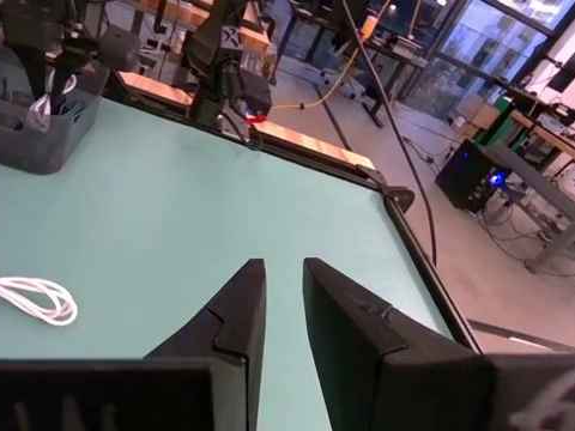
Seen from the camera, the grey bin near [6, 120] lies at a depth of 36.4 centimeters.
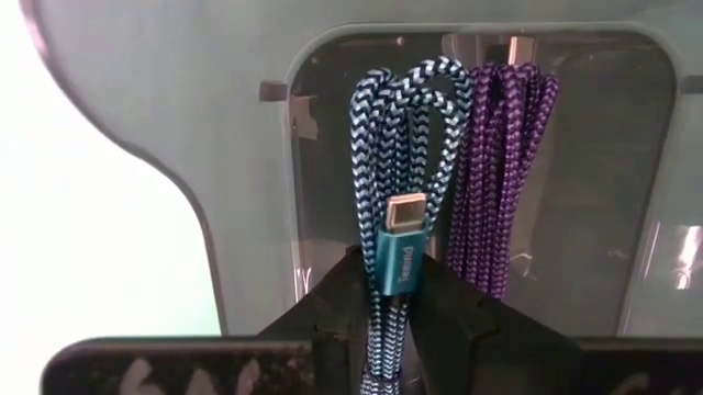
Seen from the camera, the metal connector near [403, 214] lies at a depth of 8.3 centimeters.
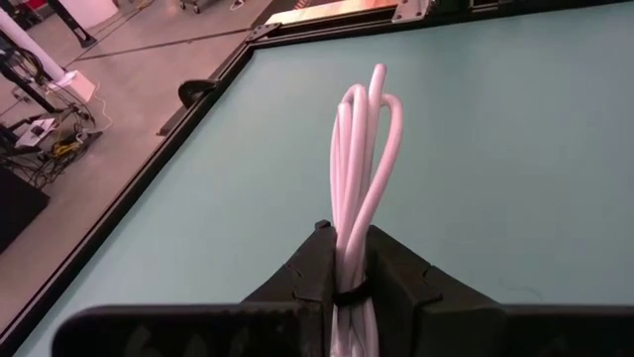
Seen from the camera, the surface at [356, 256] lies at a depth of 8.6 centimeters.
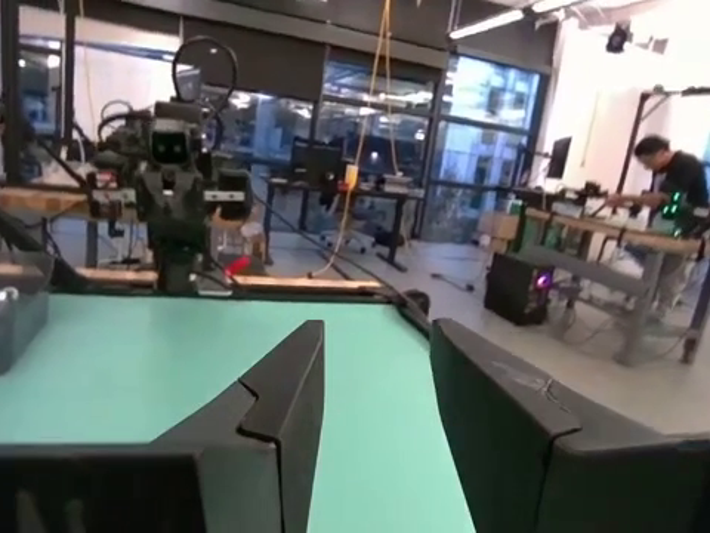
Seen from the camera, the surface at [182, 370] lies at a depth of 51.7 centimeters.
